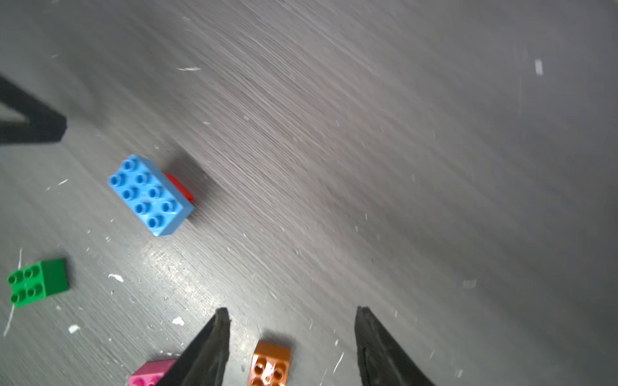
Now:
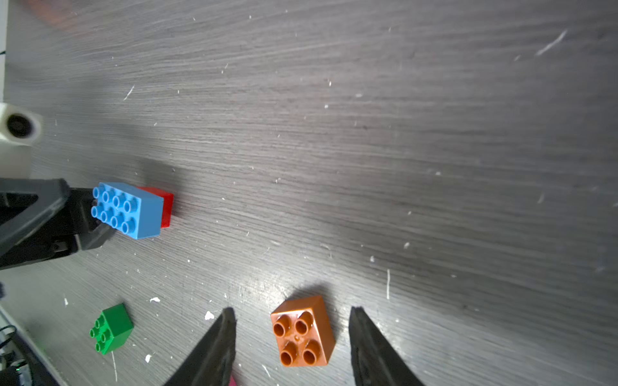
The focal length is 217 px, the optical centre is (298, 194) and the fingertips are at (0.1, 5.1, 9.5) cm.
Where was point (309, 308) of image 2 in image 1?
[285, 361]
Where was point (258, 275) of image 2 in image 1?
[246, 311]
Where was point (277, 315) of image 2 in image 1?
[258, 356]
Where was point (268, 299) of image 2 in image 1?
[245, 333]
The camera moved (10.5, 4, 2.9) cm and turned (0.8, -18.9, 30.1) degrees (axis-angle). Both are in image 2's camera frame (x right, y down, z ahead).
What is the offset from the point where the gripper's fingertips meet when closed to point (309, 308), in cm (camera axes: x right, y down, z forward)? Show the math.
Same point in image 1: (285, 361)
Lens distortion: small
With the camera's turn undone = (285, 361) rotated by (-0.8, 18.9, -30.1) degrees = (454, 346)
Shift in x = 454 - 309 = 145 px
Pixels from centre = 454 - 298 = 156 px
Depth = (focal length * move right - pixels from centre * move ahead) / shift = (217 * 10.5 - 156 * 2.9) / 145 = (2278.5 - 452.4) / 145 = 1826.1 / 145 = 12.6 cm
Right of the camera ~ 0.7 cm
Down from the camera ~ 6.2 cm
Offset = (right, down, depth) - fingertips = (0.7, 6.2, 12.6) - (0.1, 5.1, 9.5) = (0.6, 1.1, 3.1) cm
Between the fingers? no
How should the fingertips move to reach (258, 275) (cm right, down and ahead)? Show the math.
Same point in image 1: (246, 311)
Lens distortion: small
With the camera's turn undone = (246, 311) rotated by (-0.8, 18.9, -30.1) degrees = (384, 309)
Shift in x = 384 - 258 = 126 px
Pixels from centre = 384 - 298 = 86 px
Depth = (focal length * move right - pixels from centre * move ahead) / shift = (217 * 10.5 - 86 * 2.9) / 126 = (2278.5 - 249.4) / 126 = 2029.1 / 126 = 16.1 cm
Right of the camera ~ -2.9 cm
Down from the camera ~ 5.6 cm
Offset = (right, down, depth) - fingertips = (-2.9, 5.6, 16.1) - (0.1, 5.1, 9.5) = (-3.0, 0.5, 6.6) cm
Between the fingers? no
